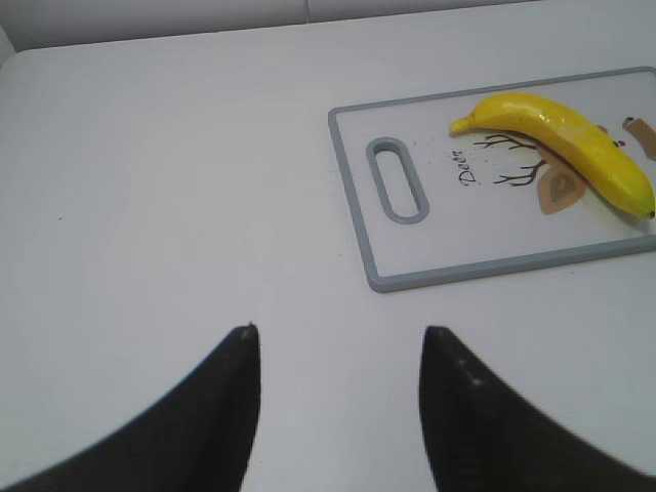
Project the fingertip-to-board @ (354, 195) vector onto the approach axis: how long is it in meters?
I'd say 0.338 metres.
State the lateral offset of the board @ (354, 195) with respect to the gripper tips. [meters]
Looks like 0.017 metres right.
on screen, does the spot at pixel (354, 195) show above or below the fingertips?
The spot at pixel (354, 195) appears above the fingertips in the 2D image.
